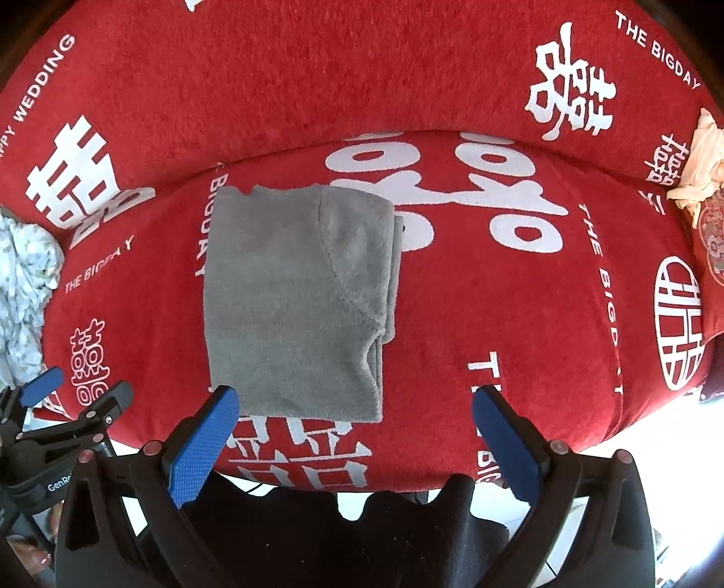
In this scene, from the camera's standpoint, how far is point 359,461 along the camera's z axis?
296mm

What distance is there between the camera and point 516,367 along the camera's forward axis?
11.73 inches

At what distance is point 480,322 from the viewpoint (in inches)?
12.38

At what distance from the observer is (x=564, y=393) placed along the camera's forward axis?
0.928 ft

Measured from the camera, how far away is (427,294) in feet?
1.07

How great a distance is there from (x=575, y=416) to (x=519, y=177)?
1.248 feet

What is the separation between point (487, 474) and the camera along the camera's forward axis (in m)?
0.28

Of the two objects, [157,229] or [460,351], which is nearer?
[460,351]

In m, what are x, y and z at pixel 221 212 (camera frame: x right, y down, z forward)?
(-0.180, -0.119, 0.333)

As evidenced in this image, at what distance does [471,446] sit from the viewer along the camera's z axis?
0.28 meters

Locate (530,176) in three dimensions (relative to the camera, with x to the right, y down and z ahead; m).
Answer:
(0.298, -0.210, 0.364)

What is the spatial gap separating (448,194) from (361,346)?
246 mm

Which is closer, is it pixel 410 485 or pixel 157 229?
pixel 410 485

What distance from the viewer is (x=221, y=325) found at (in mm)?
311

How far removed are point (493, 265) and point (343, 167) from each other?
256 mm

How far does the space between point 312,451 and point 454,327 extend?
0.750 feet
